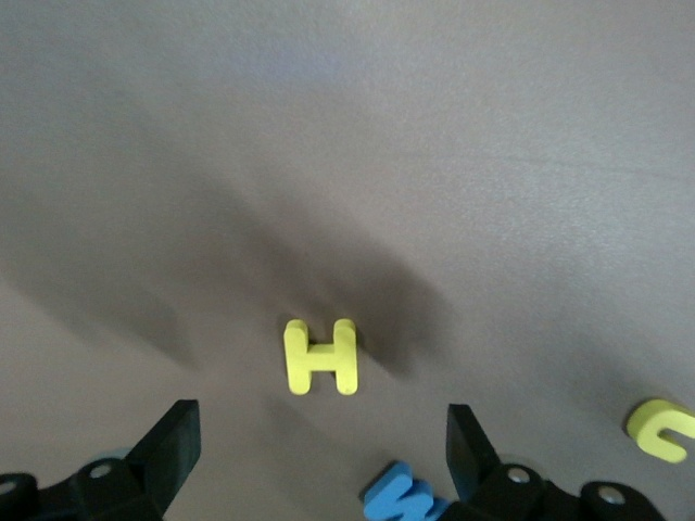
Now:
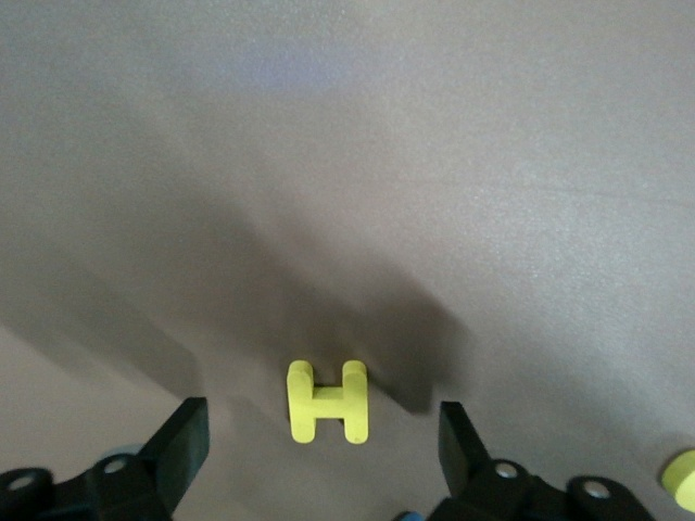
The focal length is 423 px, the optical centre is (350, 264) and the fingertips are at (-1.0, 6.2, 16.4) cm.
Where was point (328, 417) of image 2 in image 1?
[322, 370]
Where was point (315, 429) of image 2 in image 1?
[310, 381]
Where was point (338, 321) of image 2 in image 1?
[328, 285]
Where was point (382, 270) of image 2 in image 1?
[366, 235]
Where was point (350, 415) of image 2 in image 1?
[341, 368]
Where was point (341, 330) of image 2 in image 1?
[331, 293]
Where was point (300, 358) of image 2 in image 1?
[295, 317]
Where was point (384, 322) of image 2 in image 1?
[370, 284]
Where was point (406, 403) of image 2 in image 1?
[392, 357]
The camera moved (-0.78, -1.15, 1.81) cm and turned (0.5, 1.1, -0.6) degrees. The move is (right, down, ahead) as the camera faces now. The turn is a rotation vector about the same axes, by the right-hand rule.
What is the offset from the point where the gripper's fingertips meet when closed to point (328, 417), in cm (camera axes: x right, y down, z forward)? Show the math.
In image 1: (322, 370)
Lens distortion: small
Corrected for the turn = (322, 370) rotated by (-0.5, -1.1, 0.6) degrees = (313, 374)
Parallax in y = 374 - 417 = -43 px
Pixels from centre = 374 - 264 = 110 px
Depth = (focal length × move down - pixels from centre × move ahead) / parallax = (423 × (-1.15) - 110 × 1.81) / (-43) = (-486.45 - 199.1) / (-43) = -685.55 / (-43) = 15.9 cm
Right of the camera = (x - centre x) × depth / focal length = (328 - 350) × 15.9 / 423 = -0.8 cm
Down from the camera = (y - centre y) × depth / focal length = (417 - 264) × 15.9 / 423 = 5.8 cm
From the fingertips = (right, down, depth) - fingertips = (-0.8, 5.8, 15.9) - (-1.0, 6.2, 16.4) = (0.2, -0.4, -0.5) cm
Is that point where the fingertips would close? yes
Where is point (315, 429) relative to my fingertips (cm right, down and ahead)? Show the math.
In image 1: (310, 381)
Lens distortion: small
Corrected for the turn = (310, 381) rotated by (-0.5, -1.1, 0.6) degrees = (300, 385)
Parallax in y = 385 - 429 = -44 px
Pixels from centre = 385 - 264 = 121 px
Depth = (focal length × move down - pixels from centre × move ahead) / parallax = (423 × (-1.15) - 121 × 1.81) / (-44) = (-486.45 - 219.01) / (-44) = -705.46 / (-44) = 16.0 cm
Right of the camera = (x - centre x) × depth / focal length = (315 - 350) × 16.0 / 423 = -1.3 cm
Down from the camera = (y - centre y) × depth / focal length = (429 - 264) × 16.0 / 423 = 6.2 cm
From the fingertips = (right, down, depth) - fingertips = (-1.3, 6.2, 16.0) - (-1.0, 6.2, 16.4) = (-0.3, 0.0, -0.4) cm
Is that point where the fingertips would close? yes
